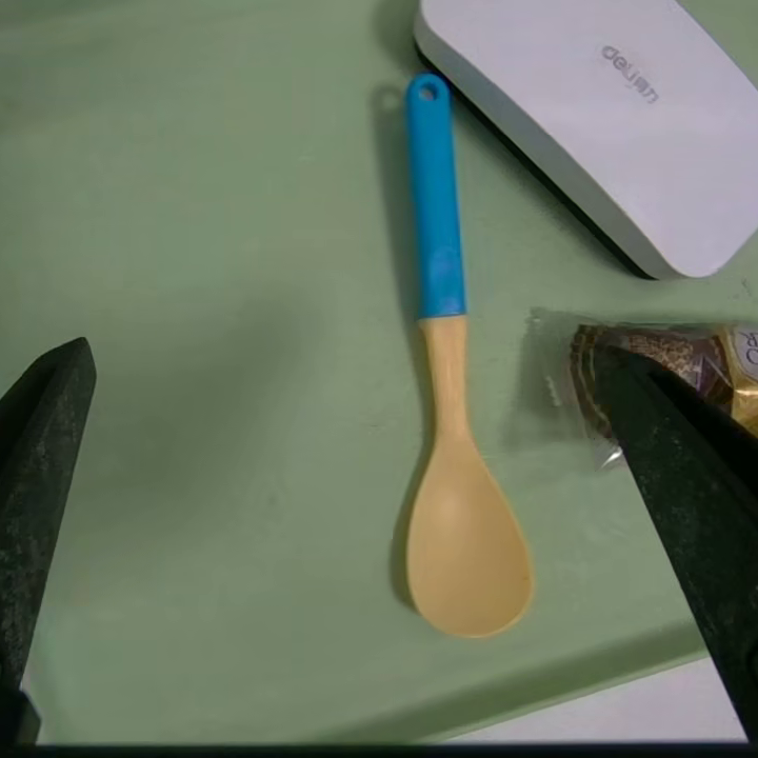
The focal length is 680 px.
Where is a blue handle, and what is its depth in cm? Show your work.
Position in the image: (430, 96)
Edges: (426, 74), (443, 316)
Size in pixels = √((443 − 426)² + (316 − 74)²) = 243 px
Real size ≈ 7.7 cm
Distance from the camera = focal length × real size ÷ size in pixels = 680 × 7.7 ÷ 243 = 21.5 cm
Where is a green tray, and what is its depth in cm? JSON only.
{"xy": [144, 145], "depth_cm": 22.7}
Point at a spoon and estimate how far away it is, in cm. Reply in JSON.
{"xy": [472, 582], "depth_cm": 22.6}
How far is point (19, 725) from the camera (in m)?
0.056
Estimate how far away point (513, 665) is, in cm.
22.9
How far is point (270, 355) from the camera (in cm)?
22.7
